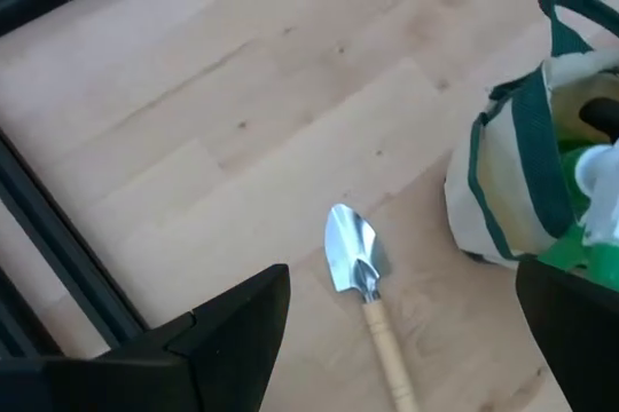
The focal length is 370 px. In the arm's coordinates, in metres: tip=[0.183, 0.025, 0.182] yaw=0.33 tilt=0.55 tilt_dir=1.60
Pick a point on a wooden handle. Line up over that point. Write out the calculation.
Wooden handle: pixel (388, 347)
Going straight down, the gripper lands at: (335, 275)
Error right in the image ≈ 0.040 m
Error up in the image ≈ -0.055 m
Image right, in the arm's axes = (cos(yaw), sin(yaw)) = (cos(0.33), sin(0.33)) = (0.946, 0.324)
Image up, in the arm's axes = (-sin(yaw), cos(yaw)) = (-0.324, 0.946)
Move = error right · image right + error up · image up = 0.040 · (0.946, 0.324) + (-0.055) · (-0.324, 0.946) = (0.056, -0.039) m
Goal = tip + move = (0.183, 0.025) + (0.056, -0.039) = (0.239, -0.014) m
Length of the move = √(0.056² + (-0.039)²) = 0.068 m
Lined up before moving (within 0.02 m)? 0.068 ≥ 0.02, so no
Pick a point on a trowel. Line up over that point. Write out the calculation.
Trowel: pixel (354, 252)
Going straight down, the gripper lands at: (335, 275)
Error right in the image ≈ 0.015 m
Error up in the image ≈ 0.018 m
Image right, in the arm's axes = (cos(yaw), sin(yaw)) = (cos(0.33), sin(0.33)) = (0.946, 0.324)
Image up, in the arm's axes = (-sin(yaw), cos(yaw)) = (-0.324, 0.946)
Move = error right · image right + error up · image up = 0.015 · (0.946, 0.324) + 0.018 · (-0.324, 0.946) = (0.008, 0.022) m
Goal = tip + move = (0.183, 0.025) + (0.008, 0.022) = (0.191, 0.047) m
Length of the move = √(0.008² + 0.022²) = 0.023 m
Lined up before moving (within 0.02 m)? 0.023 ≥ 0.02, so no
